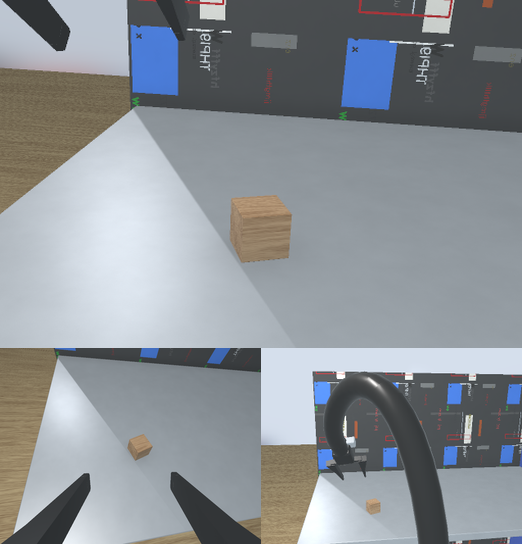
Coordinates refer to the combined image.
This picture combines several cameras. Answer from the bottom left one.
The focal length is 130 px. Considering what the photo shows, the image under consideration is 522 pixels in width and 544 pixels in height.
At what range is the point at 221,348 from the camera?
691 mm

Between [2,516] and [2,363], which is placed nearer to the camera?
[2,516]

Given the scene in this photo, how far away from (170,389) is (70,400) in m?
0.416

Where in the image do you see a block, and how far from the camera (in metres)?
(139,447), 0.352 metres

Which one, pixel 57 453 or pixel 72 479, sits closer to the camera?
pixel 72 479

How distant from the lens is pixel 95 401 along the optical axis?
48.4 centimetres

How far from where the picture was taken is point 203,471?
0.394 metres

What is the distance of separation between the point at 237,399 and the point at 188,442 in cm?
42.0

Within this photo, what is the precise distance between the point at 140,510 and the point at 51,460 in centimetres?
25.6

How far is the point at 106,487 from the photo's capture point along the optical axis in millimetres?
329

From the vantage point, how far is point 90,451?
1.228 ft

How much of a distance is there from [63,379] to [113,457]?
1.266ft

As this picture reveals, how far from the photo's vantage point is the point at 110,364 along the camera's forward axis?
2.072 ft

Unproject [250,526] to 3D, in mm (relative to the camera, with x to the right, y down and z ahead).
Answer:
(966, 645, 1080)

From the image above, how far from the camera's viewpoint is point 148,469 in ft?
1.221

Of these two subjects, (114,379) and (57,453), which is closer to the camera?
(57,453)

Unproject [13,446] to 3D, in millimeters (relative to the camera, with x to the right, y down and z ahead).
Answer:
(-993, 2, 1140)

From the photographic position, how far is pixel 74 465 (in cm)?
34.7
